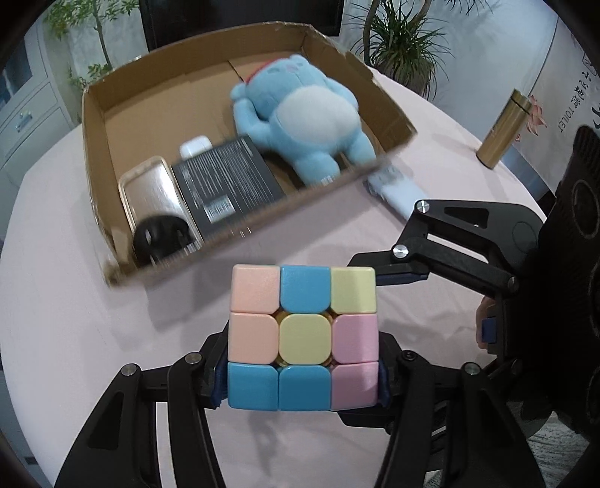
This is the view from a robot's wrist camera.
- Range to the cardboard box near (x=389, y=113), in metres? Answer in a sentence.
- The estimated depth of the cardboard box near (x=389, y=113) from the camera is 0.287 metres.
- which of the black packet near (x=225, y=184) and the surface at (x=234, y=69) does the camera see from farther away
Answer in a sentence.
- In terms of distance to the camera, between the black packet near (x=225, y=184) and the surface at (x=234, y=69) the larger belongs to the surface at (x=234, y=69).
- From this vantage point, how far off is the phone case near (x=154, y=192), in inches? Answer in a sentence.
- The distance from the camera to the phone case near (x=154, y=192) is 9.0 inches.
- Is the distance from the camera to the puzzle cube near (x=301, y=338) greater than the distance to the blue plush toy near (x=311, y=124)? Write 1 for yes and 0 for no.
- 0
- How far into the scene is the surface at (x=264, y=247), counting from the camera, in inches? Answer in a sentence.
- Seen from the camera, the surface at (x=264, y=247) lies at a depth of 9.7 inches.
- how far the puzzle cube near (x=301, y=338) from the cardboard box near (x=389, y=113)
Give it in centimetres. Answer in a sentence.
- A straight line from the puzzle cube near (x=301, y=338) to the cardboard box near (x=389, y=113) would be 34.6 centimetres long.
